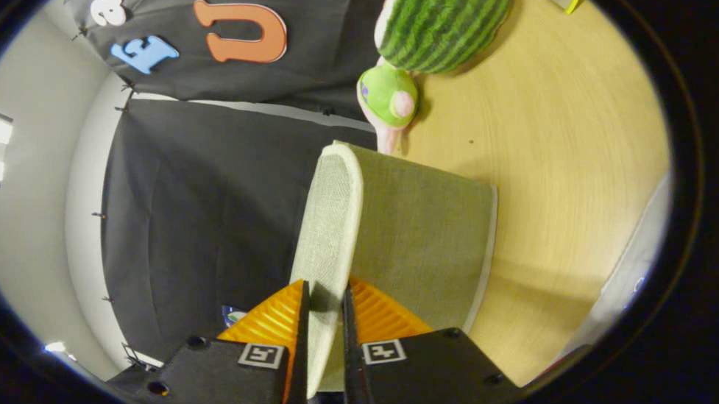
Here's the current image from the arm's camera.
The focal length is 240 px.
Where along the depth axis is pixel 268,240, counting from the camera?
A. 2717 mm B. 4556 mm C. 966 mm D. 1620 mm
C.
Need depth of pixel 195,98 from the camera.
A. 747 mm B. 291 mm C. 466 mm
A.
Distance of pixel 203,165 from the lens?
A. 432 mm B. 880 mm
B.
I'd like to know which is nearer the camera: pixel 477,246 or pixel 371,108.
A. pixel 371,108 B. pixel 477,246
B.
